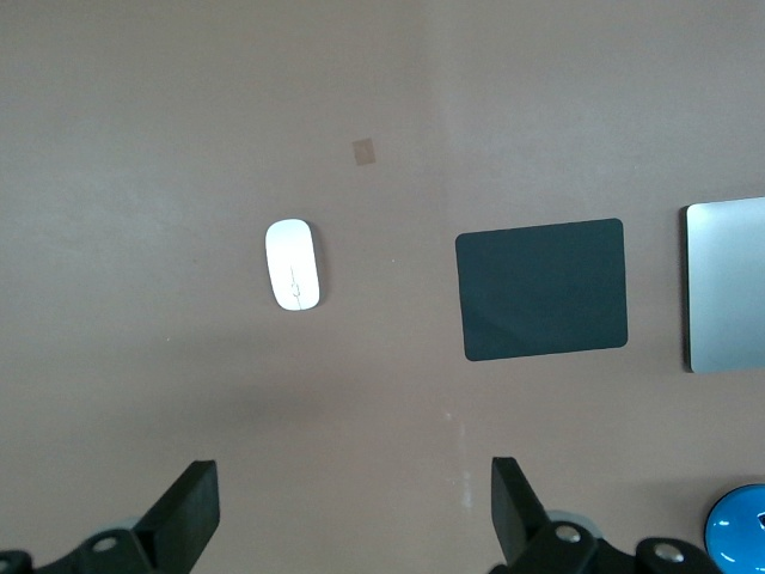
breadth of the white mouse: 5.8 centimeters.
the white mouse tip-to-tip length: 11.1 centimeters.
